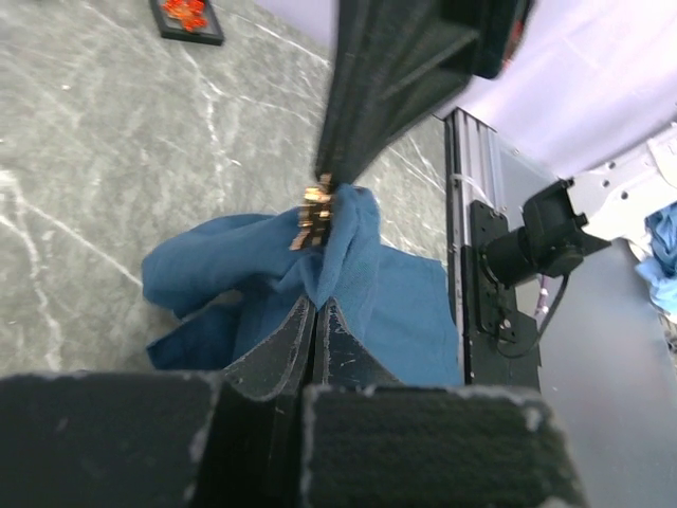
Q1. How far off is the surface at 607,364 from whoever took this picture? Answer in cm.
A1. About 60.8 centimeters.

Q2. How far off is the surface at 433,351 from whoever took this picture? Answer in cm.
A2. About 43.4 centimeters.

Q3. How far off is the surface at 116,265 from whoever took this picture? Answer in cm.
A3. About 31.3 centimeters.

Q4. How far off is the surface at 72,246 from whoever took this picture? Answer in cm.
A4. About 30.2 centimeters.

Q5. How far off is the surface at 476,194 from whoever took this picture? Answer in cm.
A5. About 60.8 centimeters.

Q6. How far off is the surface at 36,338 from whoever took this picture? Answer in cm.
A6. About 26.8 centimeters.

